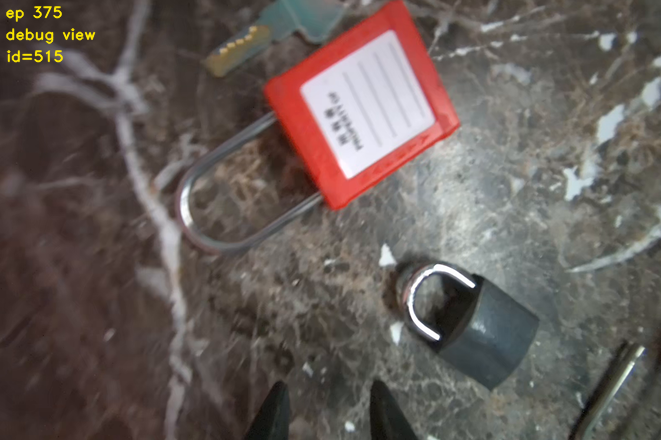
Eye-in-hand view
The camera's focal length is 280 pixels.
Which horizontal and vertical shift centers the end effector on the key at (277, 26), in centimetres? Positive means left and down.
[1.5, -10.3]
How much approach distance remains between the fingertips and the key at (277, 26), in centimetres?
5.0
